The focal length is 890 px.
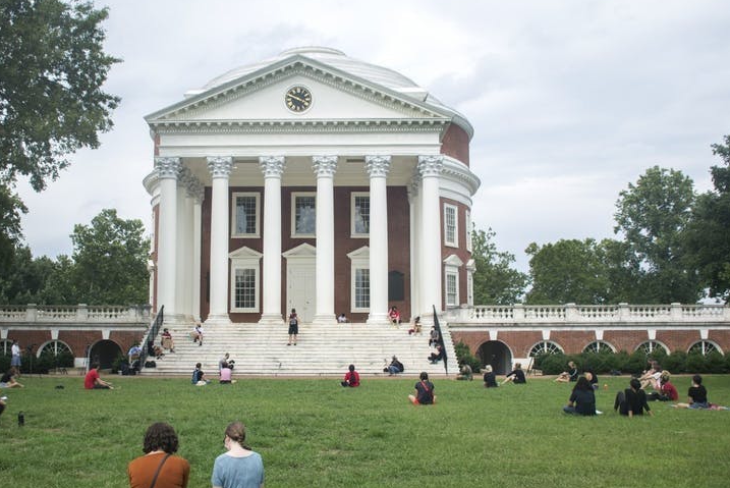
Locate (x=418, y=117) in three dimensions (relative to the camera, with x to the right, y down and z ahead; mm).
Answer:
(2802, -6594, 46434)

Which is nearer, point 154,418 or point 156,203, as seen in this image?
point 154,418

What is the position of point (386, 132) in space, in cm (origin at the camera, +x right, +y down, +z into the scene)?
(111, -585, 4676)

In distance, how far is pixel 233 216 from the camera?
53.3 meters

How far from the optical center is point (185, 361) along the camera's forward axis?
3942 cm

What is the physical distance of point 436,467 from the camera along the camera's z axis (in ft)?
42.0

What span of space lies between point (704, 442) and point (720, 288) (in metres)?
19.6

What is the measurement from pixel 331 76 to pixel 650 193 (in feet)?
105

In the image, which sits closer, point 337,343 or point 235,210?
point 337,343

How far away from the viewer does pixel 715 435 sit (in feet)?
52.4

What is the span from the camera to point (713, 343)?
154ft

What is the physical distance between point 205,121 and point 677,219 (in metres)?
37.4

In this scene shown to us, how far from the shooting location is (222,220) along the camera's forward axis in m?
45.4

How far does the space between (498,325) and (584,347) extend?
14.9 feet

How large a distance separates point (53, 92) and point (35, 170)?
365cm

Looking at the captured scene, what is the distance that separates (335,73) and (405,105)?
4015 millimetres

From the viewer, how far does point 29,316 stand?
4706cm

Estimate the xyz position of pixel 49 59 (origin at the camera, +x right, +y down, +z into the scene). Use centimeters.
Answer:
(-1207, -705, 3337)

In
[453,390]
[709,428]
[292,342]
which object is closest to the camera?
[709,428]

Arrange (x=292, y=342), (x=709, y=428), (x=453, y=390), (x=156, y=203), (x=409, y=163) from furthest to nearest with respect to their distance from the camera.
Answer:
1. (x=156, y=203)
2. (x=409, y=163)
3. (x=292, y=342)
4. (x=453, y=390)
5. (x=709, y=428)

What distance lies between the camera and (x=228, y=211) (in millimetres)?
51100

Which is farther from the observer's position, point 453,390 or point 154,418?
point 453,390

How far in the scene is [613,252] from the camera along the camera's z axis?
68.5 meters
